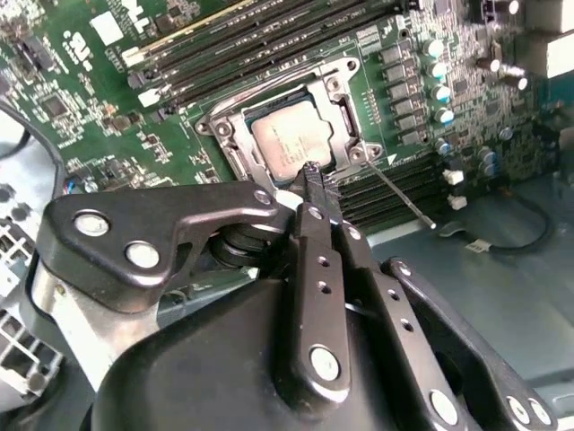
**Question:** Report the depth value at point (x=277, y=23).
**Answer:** 18.6 cm

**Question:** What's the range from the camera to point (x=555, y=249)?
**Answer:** 19.6 cm

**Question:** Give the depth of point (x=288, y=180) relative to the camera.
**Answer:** 23.2 cm

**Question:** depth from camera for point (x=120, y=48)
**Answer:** 19.2 cm

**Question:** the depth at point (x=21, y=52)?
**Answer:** 19.1 cm

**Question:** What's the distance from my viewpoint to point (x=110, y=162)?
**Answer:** 22.5 cm

